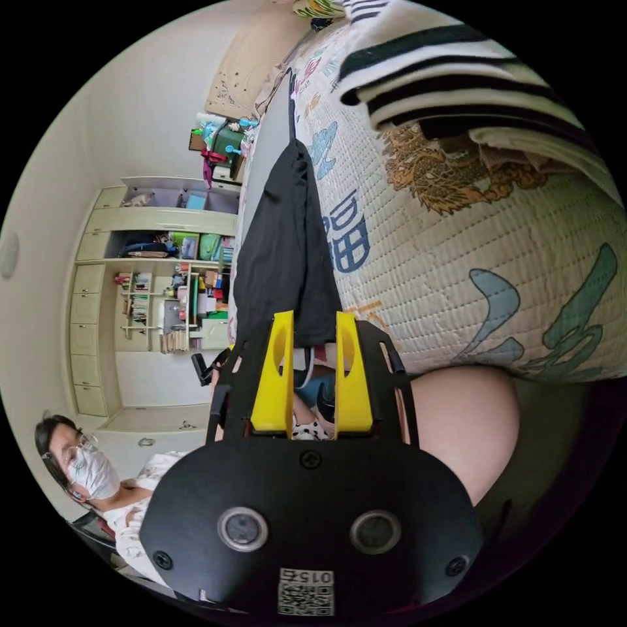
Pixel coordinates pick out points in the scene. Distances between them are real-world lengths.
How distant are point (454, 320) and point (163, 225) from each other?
136.33 inches

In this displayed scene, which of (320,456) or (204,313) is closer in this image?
(320,456)

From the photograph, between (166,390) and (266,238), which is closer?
(266,238)

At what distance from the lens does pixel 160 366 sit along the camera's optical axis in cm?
235.5

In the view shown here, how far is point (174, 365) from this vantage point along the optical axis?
8.154 ft

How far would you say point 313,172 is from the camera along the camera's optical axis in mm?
273

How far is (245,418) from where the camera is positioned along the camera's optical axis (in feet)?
0.200

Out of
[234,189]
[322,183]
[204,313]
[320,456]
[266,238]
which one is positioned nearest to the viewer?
[320,456]

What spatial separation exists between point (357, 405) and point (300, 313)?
230 mm

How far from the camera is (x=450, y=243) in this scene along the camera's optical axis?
0.111 meters

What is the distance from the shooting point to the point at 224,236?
106.38 inches

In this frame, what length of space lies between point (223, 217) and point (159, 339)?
2.194 m

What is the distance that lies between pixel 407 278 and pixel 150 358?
3523 mm

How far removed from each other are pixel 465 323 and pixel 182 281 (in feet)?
10.564

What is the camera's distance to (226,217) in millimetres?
2652

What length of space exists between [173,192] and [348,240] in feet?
12.597

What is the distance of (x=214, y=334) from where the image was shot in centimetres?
255.4

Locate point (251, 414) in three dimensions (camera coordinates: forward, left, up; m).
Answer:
(0.062, 0.024, -0.036)

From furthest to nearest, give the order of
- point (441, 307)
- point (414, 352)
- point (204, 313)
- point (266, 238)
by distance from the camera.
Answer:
point (204, 313) → point (266, 238) → point (414, 352) → point (441, 307)

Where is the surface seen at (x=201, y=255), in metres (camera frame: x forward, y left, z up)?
(2.505, 1.761, 0.983)

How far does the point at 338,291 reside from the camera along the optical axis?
0.233 metres

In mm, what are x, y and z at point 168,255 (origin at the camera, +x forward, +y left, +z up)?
(2260, 2263, 974)

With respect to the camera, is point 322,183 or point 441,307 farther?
point 322,183
